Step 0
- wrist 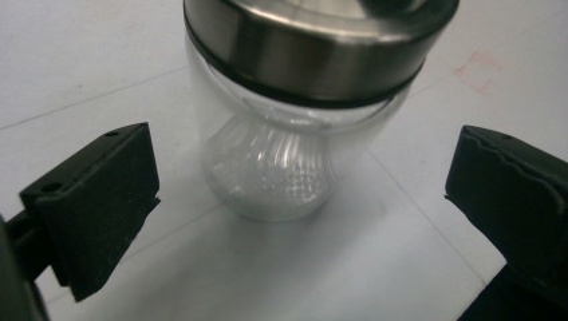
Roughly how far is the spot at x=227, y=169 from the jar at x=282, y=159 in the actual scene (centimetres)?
The direct distance between the spot at x=227, y=169 and the jar at x=282, y=159 works out to 3.0 cm.
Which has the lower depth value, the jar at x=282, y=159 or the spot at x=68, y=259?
Comparing the jar at x=282, y=159 with the spot at x=68, y=259, the nearer to the camera is the spot at x=68, y=259.
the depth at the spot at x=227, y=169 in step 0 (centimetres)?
The distance between the lens and the spot at x=227, y=169 in step 0 is 15.2 cm.
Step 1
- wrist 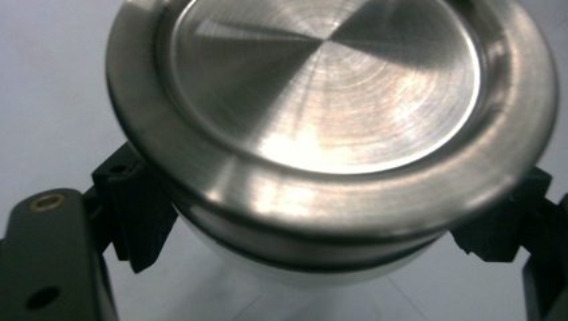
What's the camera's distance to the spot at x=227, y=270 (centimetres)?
The distance between the lens and the spot at x=227, y=270 is 15.5 cm.
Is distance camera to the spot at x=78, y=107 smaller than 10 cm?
No
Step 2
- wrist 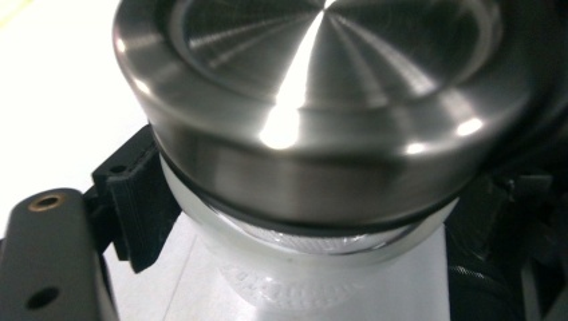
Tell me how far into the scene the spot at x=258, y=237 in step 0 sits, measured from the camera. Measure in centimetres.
The spot at x=258, y=237 in step 0 appears at a camera distance of 13.8 cm.
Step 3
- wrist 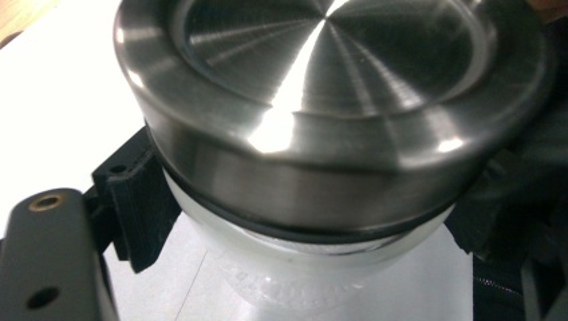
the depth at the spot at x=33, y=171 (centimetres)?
By my estimate, the spot at x=33, y=171 is 24.6 cm from the camera.
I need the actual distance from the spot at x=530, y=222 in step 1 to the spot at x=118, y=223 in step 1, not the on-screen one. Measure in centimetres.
As the crow flies, the spot at x=530, y=222 in step 1 to the spot at x=118, y=223 in step 1 is 10.4 cm.
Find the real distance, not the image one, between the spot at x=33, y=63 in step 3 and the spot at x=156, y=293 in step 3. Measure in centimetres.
The straight-line distance between the spot at x=33, y=63 in step 3 and the spot at x=156, y=293 in step 3 is 28.0 cm.
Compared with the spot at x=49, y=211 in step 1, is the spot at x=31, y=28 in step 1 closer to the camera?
No
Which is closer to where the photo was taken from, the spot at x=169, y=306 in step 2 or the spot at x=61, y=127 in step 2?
The spot at x=169, y=306 in step 2 and the spot at x=61, y=127 in step 2 differ in depth, and the closer of them is the spot at x=169, y=306 in step 2.
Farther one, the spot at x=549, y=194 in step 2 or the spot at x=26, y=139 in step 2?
Of the two, the spot at x=549, y=194 in step 2 and the spot at x=26, y=139 in step 2, the farther is the spot at x=26, y=139 in step 2.
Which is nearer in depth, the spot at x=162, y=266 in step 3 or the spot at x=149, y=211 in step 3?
Between the spot at x=162, y=266 in step 3 and the spot at x=149, y=211 in step 3, the one that comes first in depth is the spot at x=149, y=211 in step 3.
